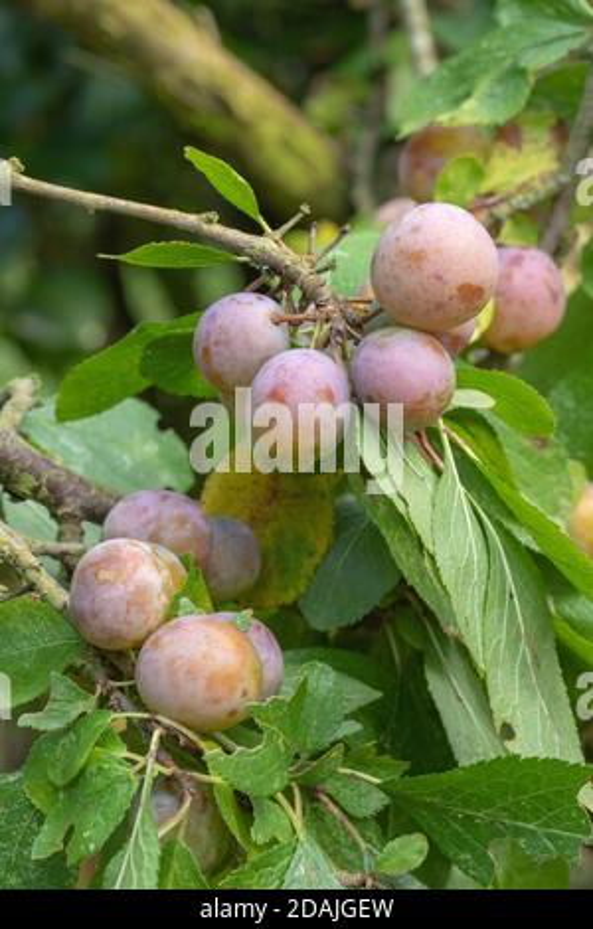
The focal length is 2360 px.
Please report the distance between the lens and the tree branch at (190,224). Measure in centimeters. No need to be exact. 58 cm
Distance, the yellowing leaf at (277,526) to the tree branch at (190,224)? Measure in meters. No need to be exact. 0.10 m
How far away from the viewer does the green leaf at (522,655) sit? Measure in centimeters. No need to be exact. 59 cm
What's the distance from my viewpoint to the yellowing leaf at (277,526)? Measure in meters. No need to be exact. 0.64 m
